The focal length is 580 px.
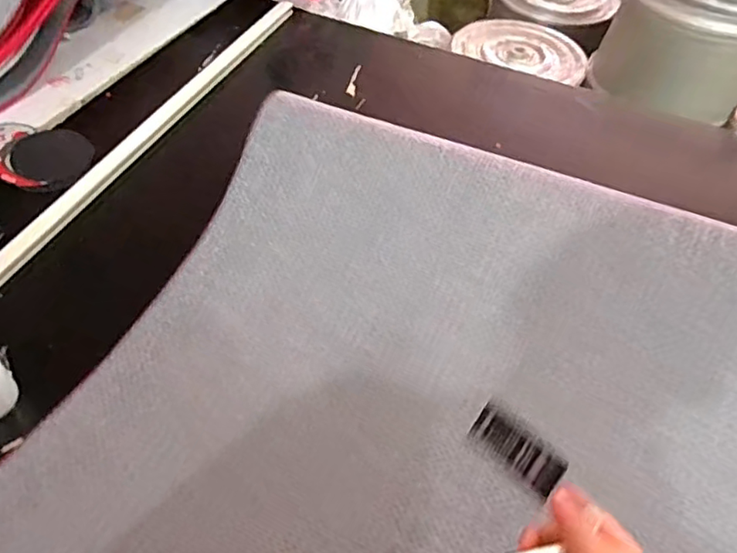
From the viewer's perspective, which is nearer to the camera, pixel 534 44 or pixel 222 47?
pixel 222 47

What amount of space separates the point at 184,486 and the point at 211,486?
2.8 centimetres

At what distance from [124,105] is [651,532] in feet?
3.372

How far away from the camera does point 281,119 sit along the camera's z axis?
0.812 meters

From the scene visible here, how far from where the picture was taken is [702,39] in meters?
1.628

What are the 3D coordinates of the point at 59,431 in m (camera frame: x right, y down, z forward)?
(-0.335, 0.168, 0.582)

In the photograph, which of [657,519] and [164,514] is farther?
[657,519]

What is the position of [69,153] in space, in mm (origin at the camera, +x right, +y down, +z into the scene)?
(-498, -205, 922)

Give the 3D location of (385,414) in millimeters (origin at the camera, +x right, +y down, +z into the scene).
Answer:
(17, 160, 667)

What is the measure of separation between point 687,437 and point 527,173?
345 mm

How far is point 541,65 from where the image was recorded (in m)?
1.872

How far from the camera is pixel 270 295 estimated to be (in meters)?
0.739

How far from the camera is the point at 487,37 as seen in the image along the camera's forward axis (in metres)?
1.969

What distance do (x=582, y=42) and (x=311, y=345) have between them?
1.715 m

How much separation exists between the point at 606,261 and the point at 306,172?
1.271 ft

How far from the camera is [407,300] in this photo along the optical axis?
2.396ft

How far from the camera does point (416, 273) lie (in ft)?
2.432

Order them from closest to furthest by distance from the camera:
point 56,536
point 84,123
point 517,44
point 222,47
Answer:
point 56,536
point 84,123
point 222,47
point 517,44

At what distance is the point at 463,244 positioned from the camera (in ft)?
2.427

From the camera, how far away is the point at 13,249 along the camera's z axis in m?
0.749

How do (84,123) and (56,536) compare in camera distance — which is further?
(84,123)

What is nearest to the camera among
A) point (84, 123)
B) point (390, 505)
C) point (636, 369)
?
point (390, 505)

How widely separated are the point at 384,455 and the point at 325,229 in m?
0.301
